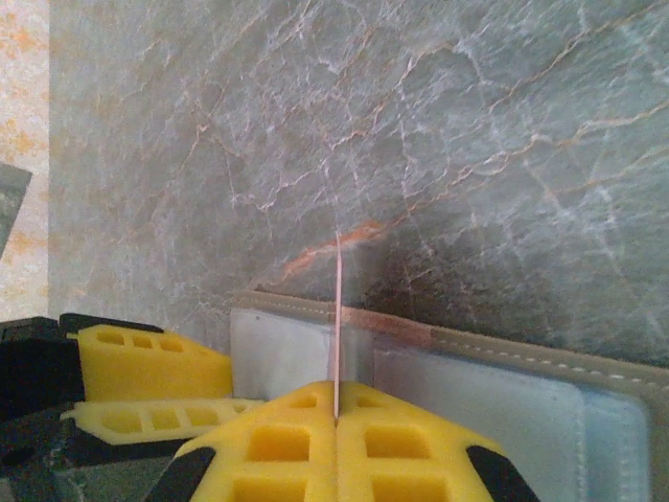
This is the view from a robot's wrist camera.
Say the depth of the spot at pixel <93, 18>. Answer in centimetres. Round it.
37 centimetres.
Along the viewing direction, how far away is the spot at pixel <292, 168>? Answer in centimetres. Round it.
16 centimetres.
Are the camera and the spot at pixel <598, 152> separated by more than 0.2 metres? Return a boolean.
False
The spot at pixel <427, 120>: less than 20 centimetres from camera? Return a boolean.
True
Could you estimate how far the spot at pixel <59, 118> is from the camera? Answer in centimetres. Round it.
48 centimetres.
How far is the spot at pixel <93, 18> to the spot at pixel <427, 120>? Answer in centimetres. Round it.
39 centimetres.
